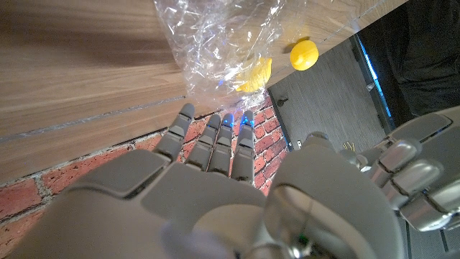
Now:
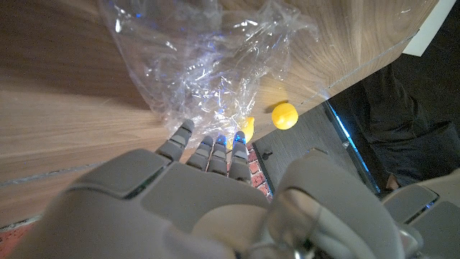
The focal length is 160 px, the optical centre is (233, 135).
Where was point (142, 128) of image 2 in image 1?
[170, 72]
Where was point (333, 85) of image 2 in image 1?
[365, 13]
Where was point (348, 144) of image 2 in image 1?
[373, 87]
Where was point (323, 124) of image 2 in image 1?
[348, 64]
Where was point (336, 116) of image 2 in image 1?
[365, 55]
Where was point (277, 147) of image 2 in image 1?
[293, 92]
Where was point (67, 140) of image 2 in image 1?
[116, 85]
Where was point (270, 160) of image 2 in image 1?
[285, 106]
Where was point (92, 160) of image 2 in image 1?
[132, 104]
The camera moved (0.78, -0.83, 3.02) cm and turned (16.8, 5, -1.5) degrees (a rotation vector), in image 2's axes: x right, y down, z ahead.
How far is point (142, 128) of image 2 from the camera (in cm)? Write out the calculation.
In image 1: (170, 72)
Lens distortion: small, but non-square pixels can throw off triangulation
Depth by eye ≈ 20.7 cm
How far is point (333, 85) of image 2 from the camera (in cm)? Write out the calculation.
In image 1: (365, 13)
Lens distortion: small, but non-square pixels can throw off triangulation
Depth by eye ≈ 46.0 cm
